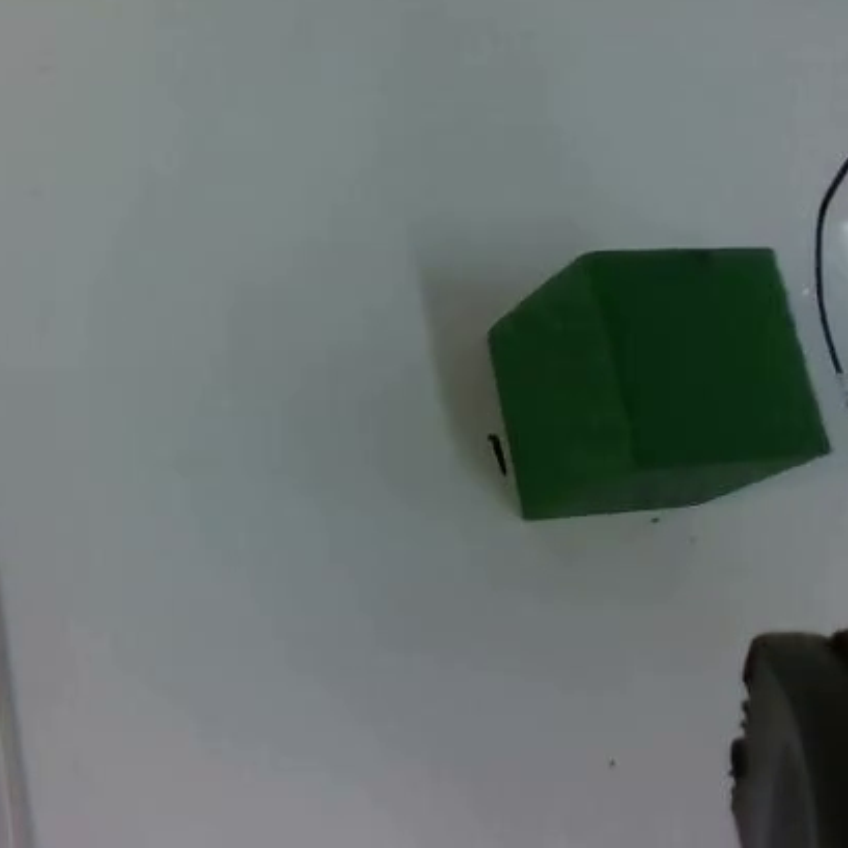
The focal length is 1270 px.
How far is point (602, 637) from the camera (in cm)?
30.1
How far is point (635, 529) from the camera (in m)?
0.314
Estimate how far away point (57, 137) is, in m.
0.297
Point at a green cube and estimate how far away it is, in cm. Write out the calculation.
Position in the image: (656, 390)
Edges: (503, 406), (799, 346)
Apparent span = sqrt((799 - 503)^2 + (406 - 346)^2) = 302 px
Physical span ≈ 6.8 cm
Distance = focal length * physical span / apparent span = 1270 * 6.8 / 302 = 28.6 cm
